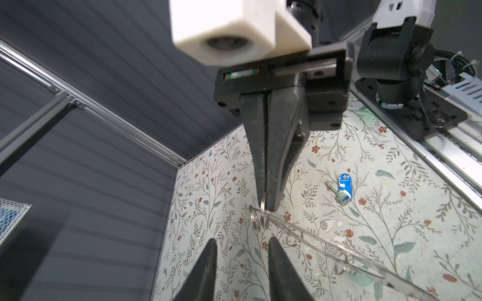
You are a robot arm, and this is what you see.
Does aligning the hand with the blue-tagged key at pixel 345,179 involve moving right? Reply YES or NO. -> YES
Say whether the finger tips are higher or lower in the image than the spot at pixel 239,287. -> higher
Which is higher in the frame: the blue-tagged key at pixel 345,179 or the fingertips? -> the blue-tagged key at pixel 345,179
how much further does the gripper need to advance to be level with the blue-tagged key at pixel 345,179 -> around 0.20 m
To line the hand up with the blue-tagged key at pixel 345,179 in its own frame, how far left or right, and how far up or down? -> right 0.20 m, down 0.10 m
